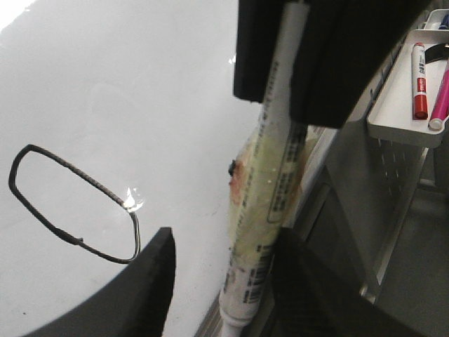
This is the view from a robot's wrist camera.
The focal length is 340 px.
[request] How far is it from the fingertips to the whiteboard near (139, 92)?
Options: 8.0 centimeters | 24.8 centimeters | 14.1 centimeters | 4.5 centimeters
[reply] 14.1 centimeters
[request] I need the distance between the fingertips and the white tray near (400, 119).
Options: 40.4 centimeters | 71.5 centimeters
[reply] 40.4 centimeters
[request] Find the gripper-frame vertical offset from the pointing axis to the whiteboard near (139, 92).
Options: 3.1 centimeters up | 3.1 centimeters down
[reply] 3.1 centimeters up
